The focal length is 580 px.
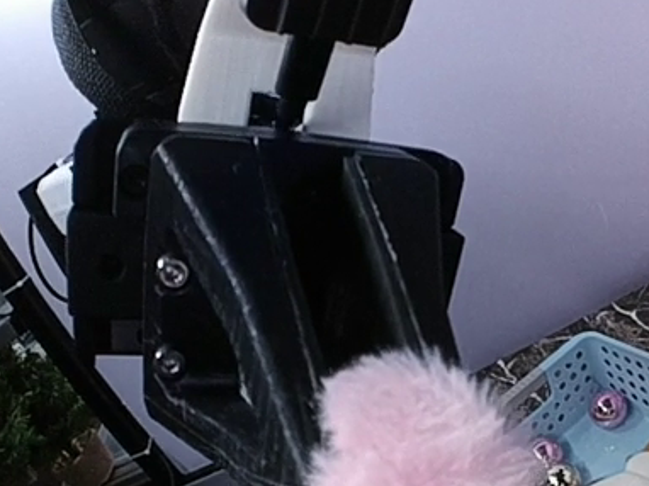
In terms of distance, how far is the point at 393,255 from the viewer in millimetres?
101

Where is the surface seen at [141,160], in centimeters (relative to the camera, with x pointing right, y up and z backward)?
(-4.0, 1.8, -12.2)

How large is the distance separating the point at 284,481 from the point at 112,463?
3.081 ft

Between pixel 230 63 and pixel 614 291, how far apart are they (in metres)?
0.708

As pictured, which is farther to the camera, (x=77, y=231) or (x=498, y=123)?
(x=498, y=123)

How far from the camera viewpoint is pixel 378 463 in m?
0.060

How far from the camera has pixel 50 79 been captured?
590 millimetres

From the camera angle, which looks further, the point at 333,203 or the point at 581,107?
the point at 581,107

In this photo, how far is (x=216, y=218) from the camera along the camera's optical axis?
4.01 inches

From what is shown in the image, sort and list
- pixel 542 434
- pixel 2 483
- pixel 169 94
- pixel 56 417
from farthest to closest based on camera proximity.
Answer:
pixel 56 417 > pixel 2 483 > pixel 542 434 > pixel 169 94

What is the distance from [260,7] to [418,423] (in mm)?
92

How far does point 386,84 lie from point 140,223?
1.689 feet

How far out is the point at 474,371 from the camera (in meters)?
0.732

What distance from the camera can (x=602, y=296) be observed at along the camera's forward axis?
709mm

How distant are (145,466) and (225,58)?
72.8cm

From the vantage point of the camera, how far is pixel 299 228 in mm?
127

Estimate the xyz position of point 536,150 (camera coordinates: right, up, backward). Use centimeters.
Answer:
(24.4, 11.1, -64.3)

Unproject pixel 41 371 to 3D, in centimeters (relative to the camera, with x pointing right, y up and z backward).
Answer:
(-41.3, -17.6, -76.3)

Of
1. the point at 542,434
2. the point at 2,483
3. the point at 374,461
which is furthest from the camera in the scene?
the point at 2,483

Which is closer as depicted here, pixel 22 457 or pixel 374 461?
pixel 374 461

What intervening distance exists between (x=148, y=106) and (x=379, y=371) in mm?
149

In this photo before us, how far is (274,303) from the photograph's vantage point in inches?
3.56

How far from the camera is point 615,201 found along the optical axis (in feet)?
2.193
